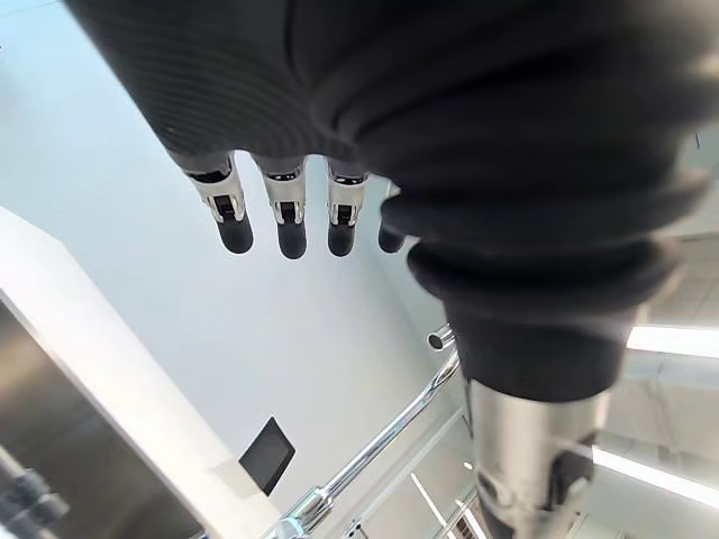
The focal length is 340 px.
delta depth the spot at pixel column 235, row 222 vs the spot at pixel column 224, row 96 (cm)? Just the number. 7.3
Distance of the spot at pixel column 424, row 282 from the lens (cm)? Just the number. 6.9
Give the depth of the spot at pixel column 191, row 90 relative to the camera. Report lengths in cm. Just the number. 6.4
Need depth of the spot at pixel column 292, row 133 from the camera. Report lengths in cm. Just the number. 7.5
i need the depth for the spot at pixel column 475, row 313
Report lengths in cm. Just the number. 6.2
